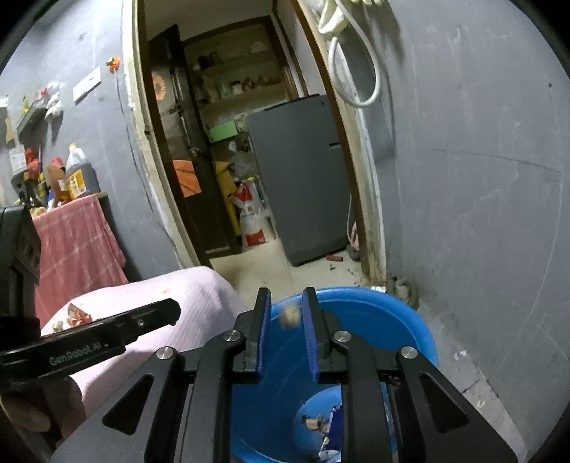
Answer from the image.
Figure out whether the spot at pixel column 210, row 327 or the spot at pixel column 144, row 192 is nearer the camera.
In the comparison between the spot at pixel column 144, row 192 and the spot at pixel column 210, row 327, the closer to the camera is the spot at pixel column 210, row 327.
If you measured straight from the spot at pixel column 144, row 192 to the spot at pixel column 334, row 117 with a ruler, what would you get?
The estimated distance from the spot at pixel column 334, row 117 to the spot at pixel column 144, row 192 is 75.9 centimeters.
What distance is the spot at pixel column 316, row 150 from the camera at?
Relative to the camera, the spot at pixel column 316, row 150 sits at a depth of 101.6 centimeters.
